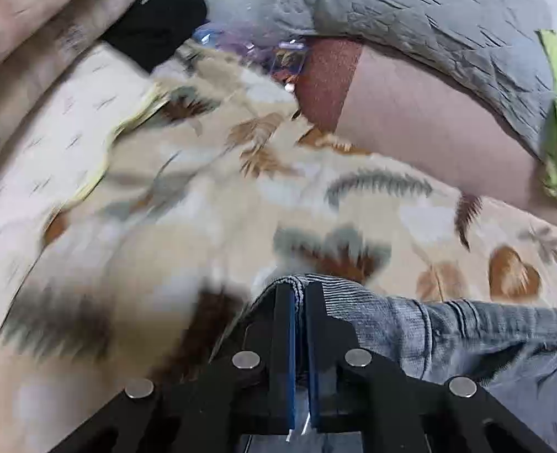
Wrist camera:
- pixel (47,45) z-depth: 28.3 cm.
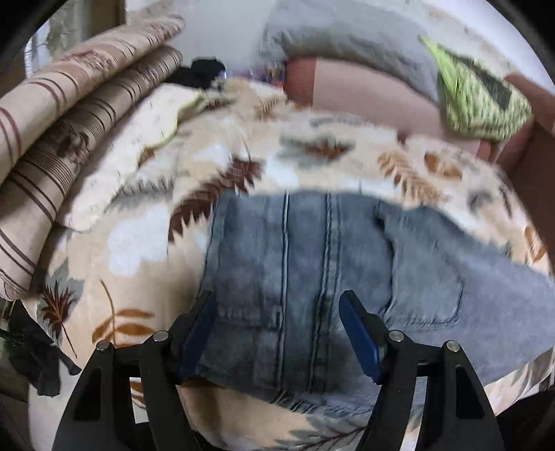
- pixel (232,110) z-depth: 45.7 cm.
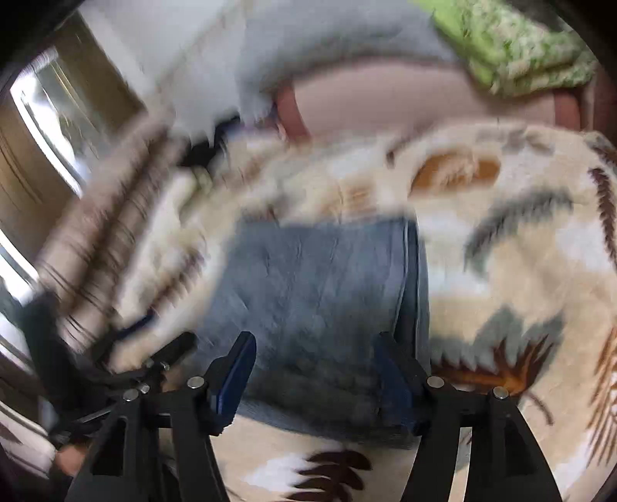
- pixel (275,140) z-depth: 61.1 cm.
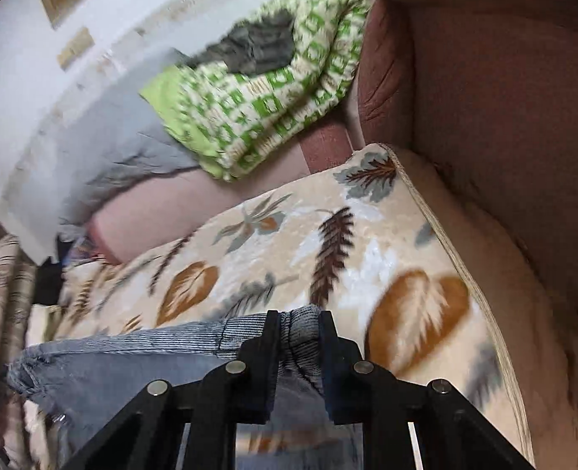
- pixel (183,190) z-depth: 60.8 cm.
